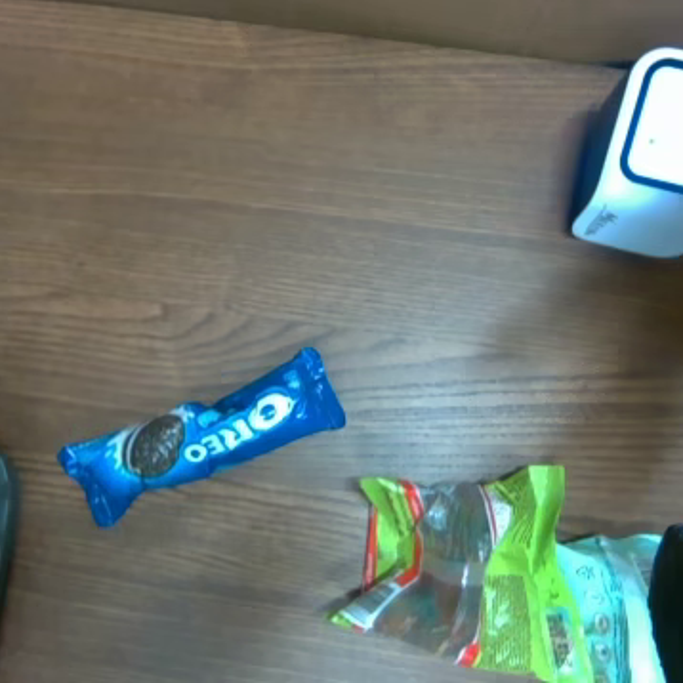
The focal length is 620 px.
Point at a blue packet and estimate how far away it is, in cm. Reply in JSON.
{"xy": [205, 437], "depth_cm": 42.6}
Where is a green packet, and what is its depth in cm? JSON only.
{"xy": [514, 603], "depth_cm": 40.4}
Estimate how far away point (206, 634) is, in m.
0.430
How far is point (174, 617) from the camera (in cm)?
43.2
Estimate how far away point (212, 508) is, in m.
0.446
